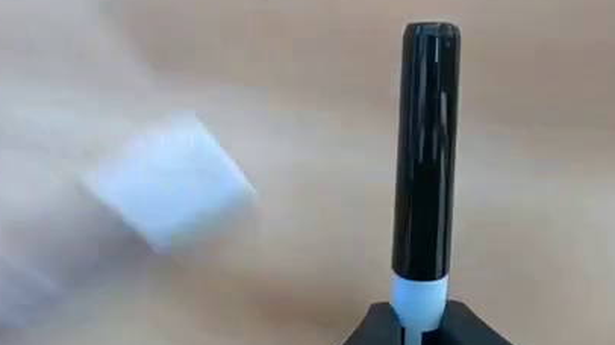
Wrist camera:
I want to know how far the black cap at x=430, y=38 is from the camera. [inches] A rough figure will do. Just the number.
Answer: 3
